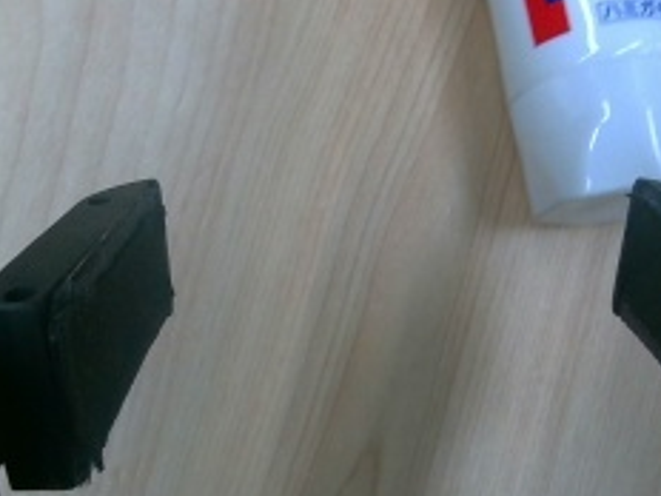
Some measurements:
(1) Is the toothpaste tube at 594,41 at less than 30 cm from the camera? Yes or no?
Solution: Yes.
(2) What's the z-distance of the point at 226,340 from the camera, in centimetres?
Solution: 15 cm.
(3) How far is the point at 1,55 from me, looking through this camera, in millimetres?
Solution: 158 mm.
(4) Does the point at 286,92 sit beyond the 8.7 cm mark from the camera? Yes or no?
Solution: Yes.
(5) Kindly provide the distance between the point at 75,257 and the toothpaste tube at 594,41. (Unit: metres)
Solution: 0.11 m.
